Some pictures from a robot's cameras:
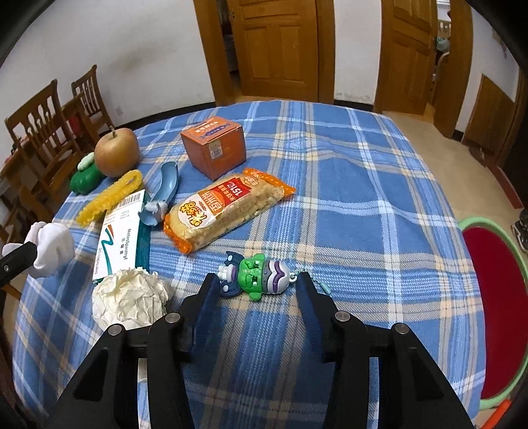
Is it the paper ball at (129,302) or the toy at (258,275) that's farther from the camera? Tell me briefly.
the toy

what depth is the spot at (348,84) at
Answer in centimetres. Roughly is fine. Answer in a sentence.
The spot at (348,84) sits about 120 centimetres away.

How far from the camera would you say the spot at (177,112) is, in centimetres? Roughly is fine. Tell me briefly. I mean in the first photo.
Looks like 159 centimetres.

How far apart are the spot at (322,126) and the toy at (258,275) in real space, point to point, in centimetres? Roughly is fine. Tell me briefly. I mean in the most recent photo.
Just about 22 centimetres.

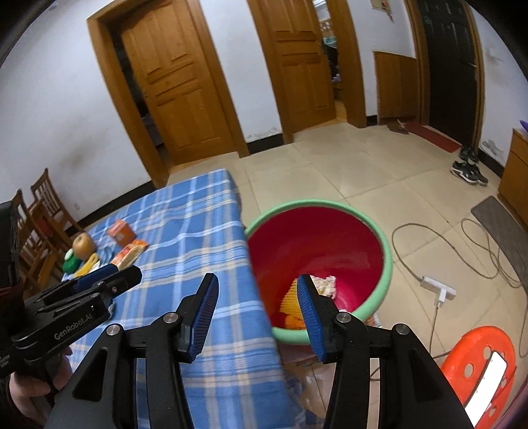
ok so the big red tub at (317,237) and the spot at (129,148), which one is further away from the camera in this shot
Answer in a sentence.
The spot at (129,148) is the farther one.

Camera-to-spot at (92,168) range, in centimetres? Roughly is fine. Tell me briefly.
Roughly 150 centimetres.

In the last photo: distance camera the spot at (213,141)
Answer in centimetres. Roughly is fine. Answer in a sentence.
It's about 194 centimetres away.

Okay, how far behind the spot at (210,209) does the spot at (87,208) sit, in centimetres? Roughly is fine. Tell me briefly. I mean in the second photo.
By about 136 centimetres.

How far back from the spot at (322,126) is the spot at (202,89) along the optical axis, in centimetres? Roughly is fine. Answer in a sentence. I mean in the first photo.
It's 116 centimetres deeper.

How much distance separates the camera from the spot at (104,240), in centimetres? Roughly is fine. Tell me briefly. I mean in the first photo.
Close to 14 centimetres.

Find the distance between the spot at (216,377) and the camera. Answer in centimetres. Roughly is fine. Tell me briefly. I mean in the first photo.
Looks like 9 centimetres.

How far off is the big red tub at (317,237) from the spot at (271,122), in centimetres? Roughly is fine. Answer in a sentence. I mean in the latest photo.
The distance is about 161 centimetres.

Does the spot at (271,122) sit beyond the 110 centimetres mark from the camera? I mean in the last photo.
Yes

